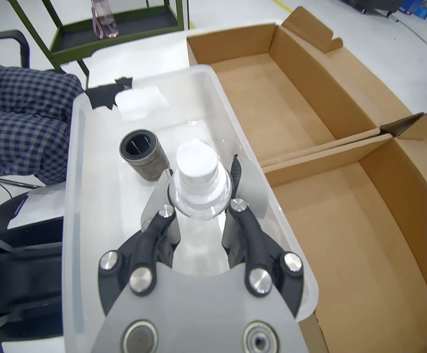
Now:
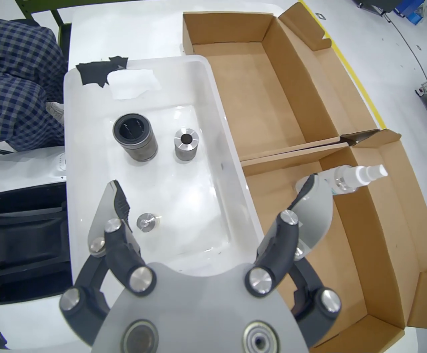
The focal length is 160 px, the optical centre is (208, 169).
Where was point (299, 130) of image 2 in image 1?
[327, 131]
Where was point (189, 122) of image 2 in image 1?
[201, 137]
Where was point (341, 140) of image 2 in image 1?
[381, 132]
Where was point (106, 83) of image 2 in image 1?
[114, 105]
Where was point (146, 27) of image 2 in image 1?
[156, 58]
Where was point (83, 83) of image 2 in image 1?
[93, 107]
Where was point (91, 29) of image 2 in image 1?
[107, 67]
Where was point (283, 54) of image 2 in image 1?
[293, 57]
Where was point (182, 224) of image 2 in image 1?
[200, 251]
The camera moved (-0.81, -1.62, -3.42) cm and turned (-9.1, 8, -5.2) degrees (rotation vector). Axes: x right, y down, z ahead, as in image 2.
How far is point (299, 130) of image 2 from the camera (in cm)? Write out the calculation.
Match in image 1: (327, 131)
Lens distortion: too large to triangulate
Depth by eye ≈ 33.8 cm
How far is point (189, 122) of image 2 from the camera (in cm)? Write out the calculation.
Match in image 1: (201, 137)
Lens distortion: small
Corrected for the turn = (201, 137) rotated by (9.1, -8, 5.2) degrees = (182, 107)
Shift in y = 107 - 122 = -15 px
Pixels from centre = 107 - 169 = -62 px
Depth = (focal length × move down - pixels from centre × move ahead) / shift = (160 × (-1.62) - (-62) × (-3.42)) / (-15) = (-259.2 - 212.04) / (-15) = -471.24 / (-15) = 31.4 cm
